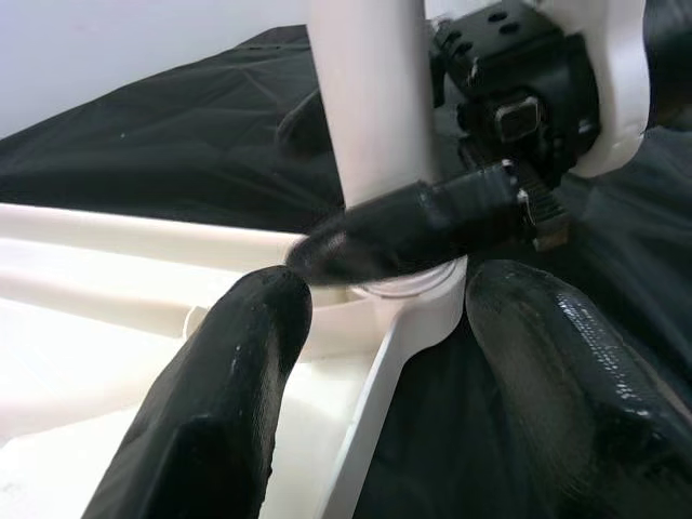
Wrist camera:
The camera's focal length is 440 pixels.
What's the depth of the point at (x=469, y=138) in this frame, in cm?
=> 15.4 centimetres.
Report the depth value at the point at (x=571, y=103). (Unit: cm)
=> 12.7 centimetres.
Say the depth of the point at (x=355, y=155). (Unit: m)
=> 0.144 metres.
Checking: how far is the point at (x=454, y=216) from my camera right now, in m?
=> 0.122 metres.
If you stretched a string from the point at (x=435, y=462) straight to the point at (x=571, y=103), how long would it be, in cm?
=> 12.5 centimetres.
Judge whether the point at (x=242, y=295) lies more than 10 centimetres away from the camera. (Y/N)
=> N.
